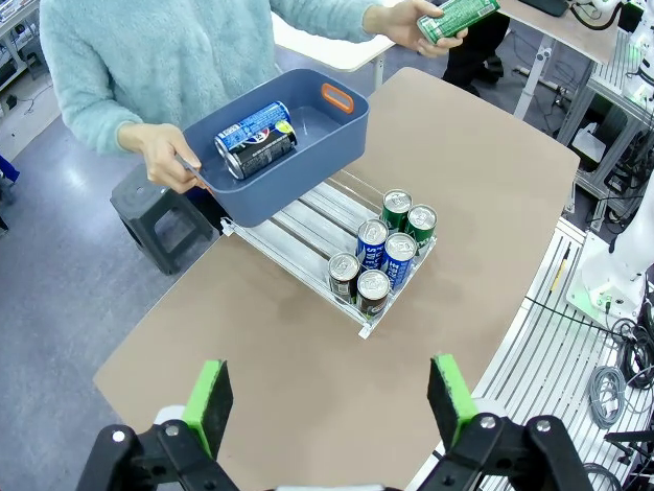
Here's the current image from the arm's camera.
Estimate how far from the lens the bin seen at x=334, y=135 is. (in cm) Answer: 56.9 centimeters
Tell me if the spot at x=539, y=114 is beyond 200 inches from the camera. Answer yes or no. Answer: no
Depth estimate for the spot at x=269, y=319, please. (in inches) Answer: 27.6 inches
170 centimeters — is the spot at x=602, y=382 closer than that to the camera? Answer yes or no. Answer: yes
